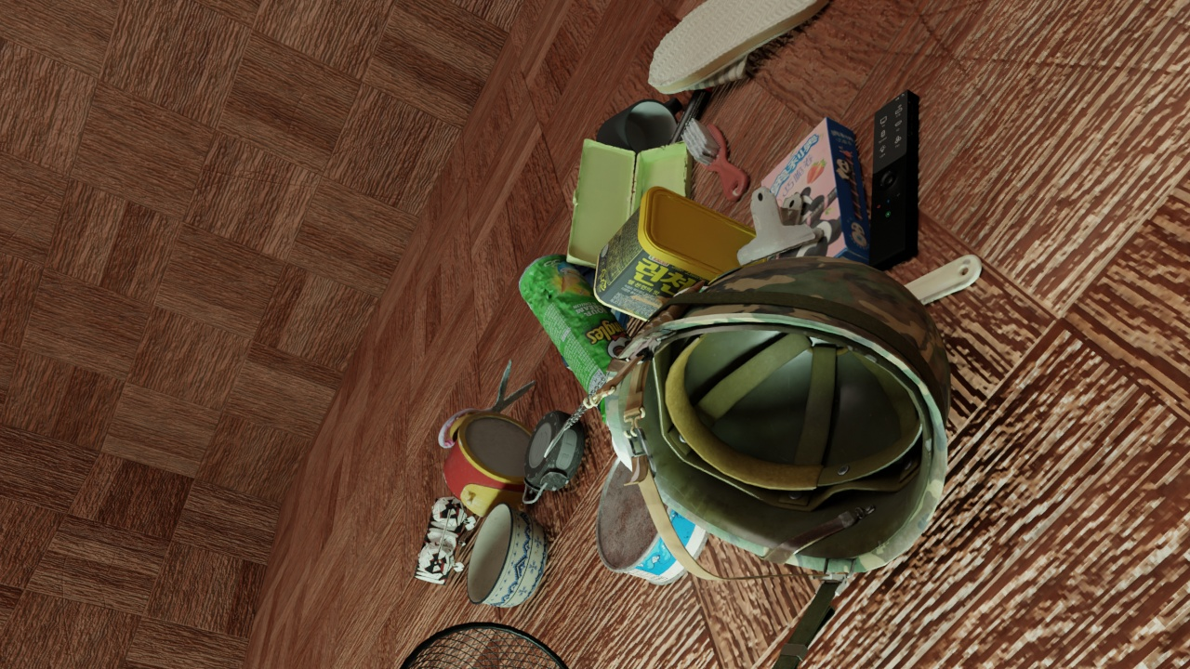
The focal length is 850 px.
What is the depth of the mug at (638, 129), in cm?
109.0
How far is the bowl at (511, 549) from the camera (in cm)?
96.9
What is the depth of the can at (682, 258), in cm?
77.5
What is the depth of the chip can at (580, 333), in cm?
88.5
